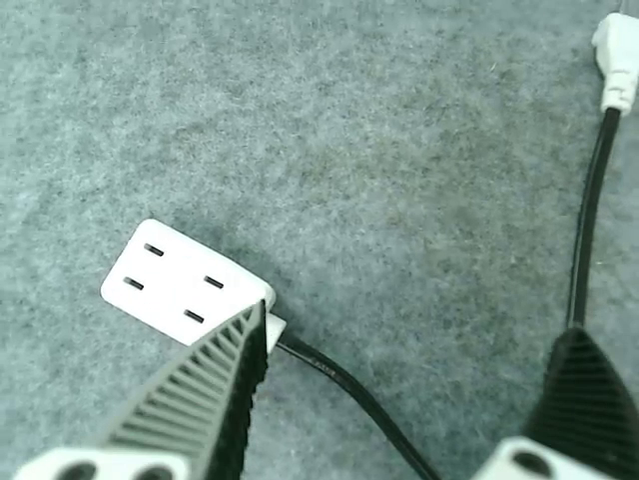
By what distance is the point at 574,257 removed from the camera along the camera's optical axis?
13.5cm

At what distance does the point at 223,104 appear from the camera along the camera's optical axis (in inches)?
5.62

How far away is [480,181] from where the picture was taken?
0.450 ft

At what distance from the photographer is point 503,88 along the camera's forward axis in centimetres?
13.9

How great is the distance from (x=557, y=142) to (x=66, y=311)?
0.518ft

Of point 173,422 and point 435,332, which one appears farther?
point 435,332

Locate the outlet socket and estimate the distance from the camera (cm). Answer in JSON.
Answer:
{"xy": [181, 281], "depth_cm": 12.0}

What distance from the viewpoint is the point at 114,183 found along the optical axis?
143mm

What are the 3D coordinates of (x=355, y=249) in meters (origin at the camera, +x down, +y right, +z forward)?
(0.004, 0.014, 0.137)

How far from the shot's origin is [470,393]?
0.13m

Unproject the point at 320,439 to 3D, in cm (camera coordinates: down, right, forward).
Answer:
(6.0, 0.3, 13.5)

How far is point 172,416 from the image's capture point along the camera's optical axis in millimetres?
85

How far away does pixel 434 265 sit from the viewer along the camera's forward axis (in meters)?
0.14

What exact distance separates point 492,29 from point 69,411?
174mm

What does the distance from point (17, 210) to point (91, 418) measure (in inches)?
2.69

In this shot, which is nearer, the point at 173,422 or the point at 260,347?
the point at 173,422

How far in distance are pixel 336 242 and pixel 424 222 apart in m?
0.03
